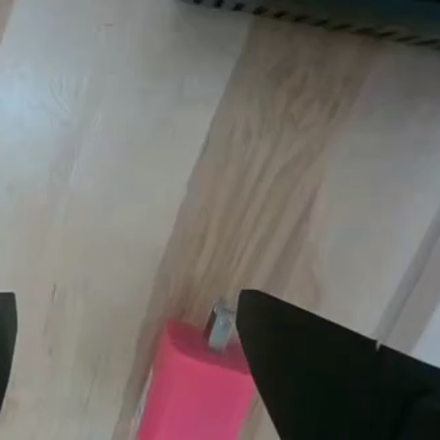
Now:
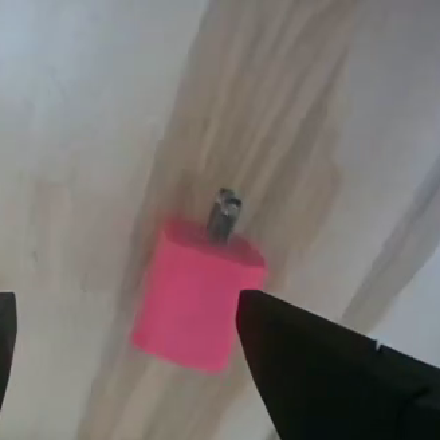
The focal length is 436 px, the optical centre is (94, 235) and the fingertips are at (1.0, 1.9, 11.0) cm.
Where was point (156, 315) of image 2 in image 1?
[161, 416]
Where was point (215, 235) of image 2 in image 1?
[213, 340]
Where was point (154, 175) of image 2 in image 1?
[158, 281]
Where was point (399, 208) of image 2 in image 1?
[375, 318]
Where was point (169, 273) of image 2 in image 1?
[173, 372]
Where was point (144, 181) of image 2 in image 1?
[149, 287]
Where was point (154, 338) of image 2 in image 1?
[160, 435]
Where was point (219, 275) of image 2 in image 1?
[218, 380]
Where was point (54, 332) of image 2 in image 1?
[63, 425]
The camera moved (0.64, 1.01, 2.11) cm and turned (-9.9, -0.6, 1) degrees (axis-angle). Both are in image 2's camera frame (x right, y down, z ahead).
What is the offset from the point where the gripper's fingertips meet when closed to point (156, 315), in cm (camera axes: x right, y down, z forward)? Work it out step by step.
Match in image 1: (161, 416)
Lens distortion: small
With the camera's turn undone = (161, 416) rotated by (9.9, 0.6, -1) degrees = (164, 332)
Disparity in y = 332 - 315 = 17 px
Pixels from centre = 332 - 235 = 97 px
Depth = (focal length · move down - pixels from centre · move ahead) / disparity = (436 · 1.01 - 97 · 2.11) / 17 = (440.36 - 204.67) / 17 = 235.69 / 17 = 13.9 cm
Right of the camera = (x - centre x) · depth / focal length = (156 - 94) · 13.9 / 436 = 2.0 cm
Down from the camera = (y - centre y) · depth / focal length = (315 - 235) · 13.9 / 436 = 2.6 cm
From the fingertips = (right, down, depth) - fingertips = (2.0, 2.6, 13.9) - (1.0, 1.9, 11.0) = (1.0, 0.7, 2.9) cm
Between the fingers? no
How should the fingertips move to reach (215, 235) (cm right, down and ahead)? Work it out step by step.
Match in image 1: (213, 340)
Lens distortion: small
With the camera's turn undone = (213, 340) rotated by (9.9, 0.6, -1) degrees = (216, 261)
Disparity in y = 261 - 235 = 26 px
Pixels from centre = 261 - 235 = 26 px
Depth = (focal length · move down - pixels from centre · move ahead) / disparity = (436 · 1.01 - 26 · 2.11) / 26 = (440.36 - 54.86) / 26 = 385.5 / 26 = 14.8 cm
Right of the camera = (x - centre x) · depth / focal length = (215 - 94) · 14.8 / 436 = 4.1 cm
Down from the camera = (y - centre y) · depth / focal length = (235 - 235) · 14.8 / 436 = 0.0 cm
From the fingertips = (right, down, depth) - fingertips = (4.1, 0.0, 14.8) - (1.0, 1.9, 11.0) = (3.1, -1.9, 3.8) cm
Between the fingers? no
